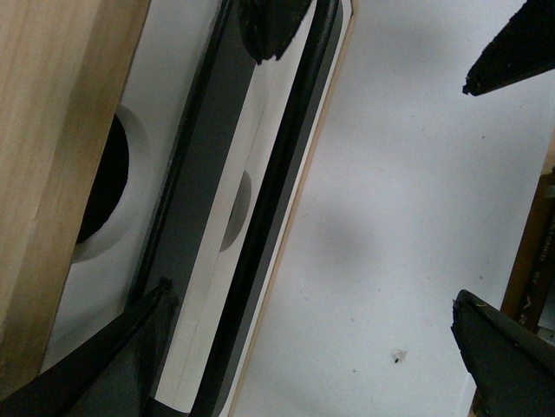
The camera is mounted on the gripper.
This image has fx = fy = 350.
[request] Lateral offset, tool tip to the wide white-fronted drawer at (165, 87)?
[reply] 1.5 inches to the left
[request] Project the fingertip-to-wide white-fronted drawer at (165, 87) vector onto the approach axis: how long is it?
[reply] 0.8 inches
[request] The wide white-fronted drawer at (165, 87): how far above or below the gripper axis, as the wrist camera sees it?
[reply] 2.1 inches up
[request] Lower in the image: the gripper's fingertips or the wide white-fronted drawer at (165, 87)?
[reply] the gripper's fingertips
